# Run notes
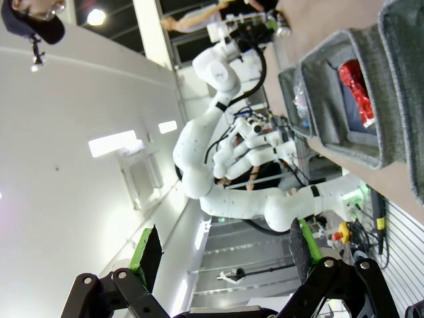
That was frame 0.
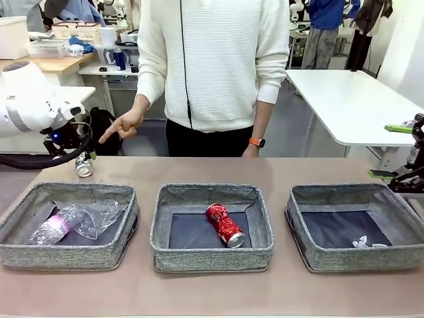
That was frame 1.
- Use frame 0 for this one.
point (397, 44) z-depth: 0.6ft
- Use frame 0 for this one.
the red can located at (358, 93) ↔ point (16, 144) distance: 6.7ft
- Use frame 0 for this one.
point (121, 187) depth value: 9.2ft
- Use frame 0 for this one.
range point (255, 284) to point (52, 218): 10.1ft
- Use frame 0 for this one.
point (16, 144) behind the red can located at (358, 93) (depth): 3.5ft
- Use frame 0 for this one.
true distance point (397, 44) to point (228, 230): 17.0ft
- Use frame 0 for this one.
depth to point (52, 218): 5.4ft
